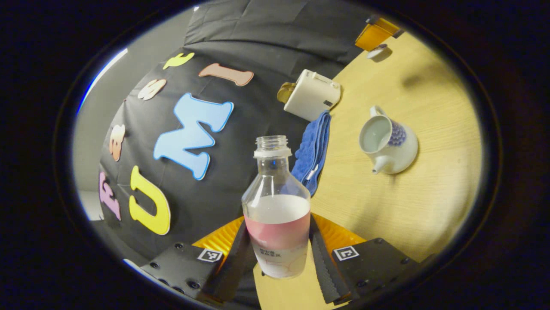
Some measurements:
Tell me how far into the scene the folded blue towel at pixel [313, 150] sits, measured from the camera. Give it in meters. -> About 0.472 meters
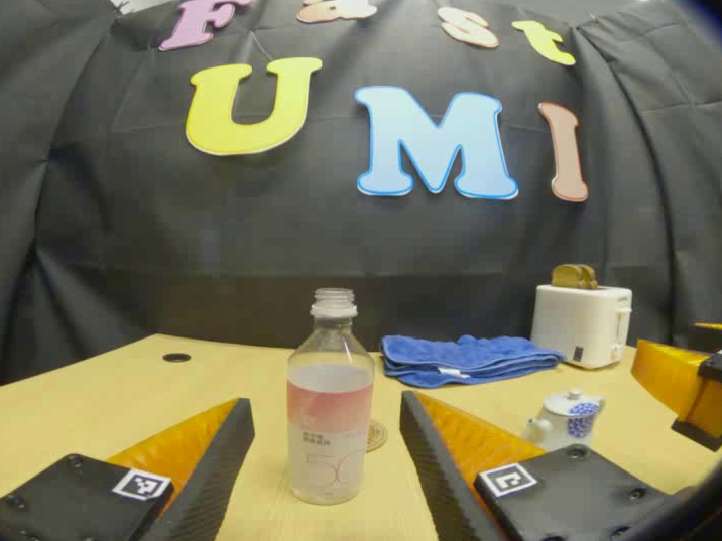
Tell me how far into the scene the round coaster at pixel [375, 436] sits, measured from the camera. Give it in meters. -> About 0.343 meters
